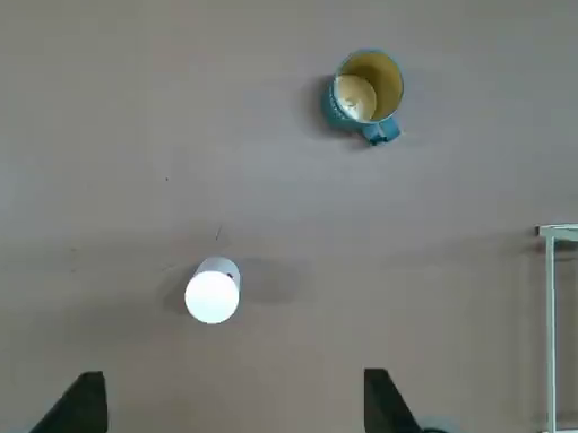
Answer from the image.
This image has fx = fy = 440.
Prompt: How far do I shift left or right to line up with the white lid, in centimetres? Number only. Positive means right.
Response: -4.7

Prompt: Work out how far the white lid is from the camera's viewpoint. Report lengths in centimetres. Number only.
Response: 47.2

